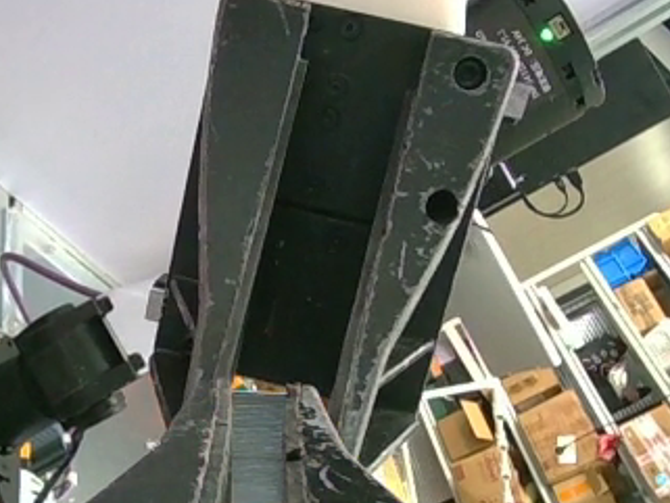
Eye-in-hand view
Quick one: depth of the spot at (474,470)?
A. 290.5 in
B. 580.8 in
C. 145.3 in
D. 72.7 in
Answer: C
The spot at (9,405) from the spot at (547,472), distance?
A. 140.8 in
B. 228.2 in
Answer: A
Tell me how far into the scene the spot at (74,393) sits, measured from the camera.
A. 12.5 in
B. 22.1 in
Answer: B
